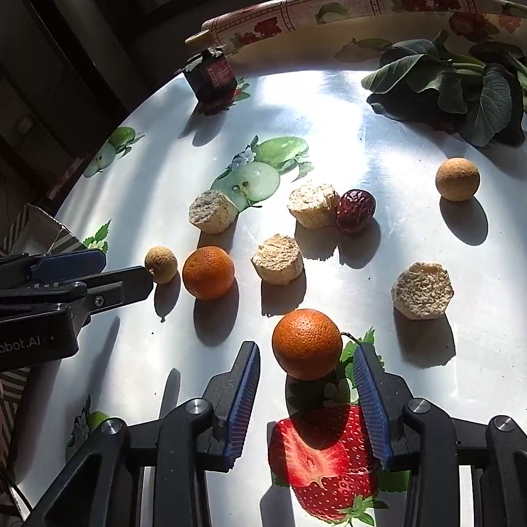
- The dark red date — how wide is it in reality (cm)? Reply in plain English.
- roughly 2.1 cm
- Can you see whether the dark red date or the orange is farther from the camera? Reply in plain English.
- The dark red date is further.
